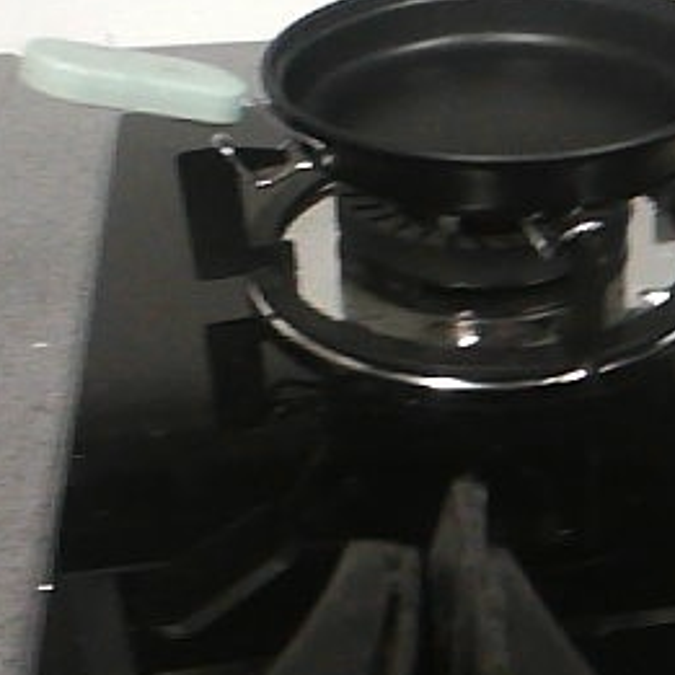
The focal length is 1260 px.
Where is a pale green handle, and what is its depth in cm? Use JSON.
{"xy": [130, 78], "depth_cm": 35.8}
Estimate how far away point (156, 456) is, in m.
0.393
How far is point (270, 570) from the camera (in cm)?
34.8
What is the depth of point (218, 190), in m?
0.433
